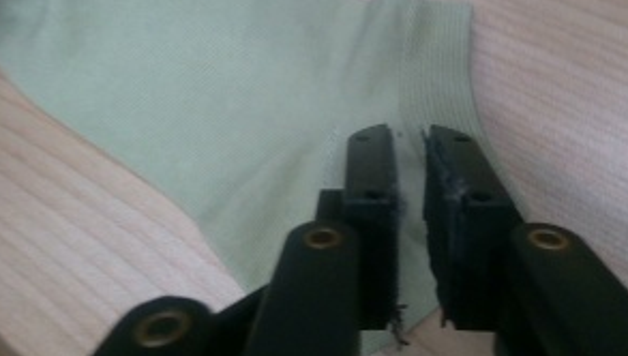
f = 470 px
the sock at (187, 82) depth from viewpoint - 14.3 centimeters
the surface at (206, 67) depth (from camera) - 14.3 centimeters
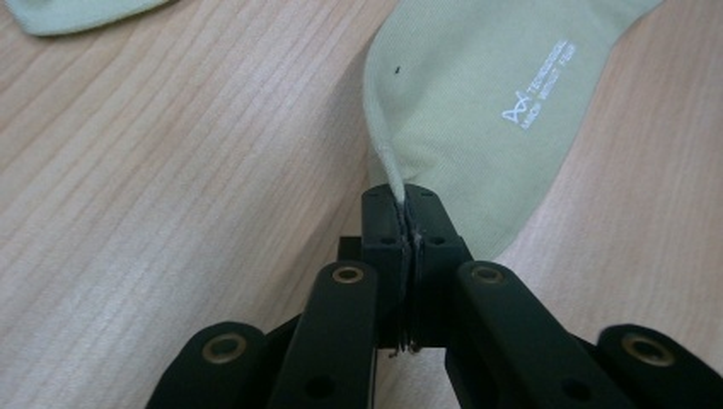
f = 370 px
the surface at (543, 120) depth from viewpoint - 12.7 centimeters
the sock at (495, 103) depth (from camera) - 11.1 centimeters
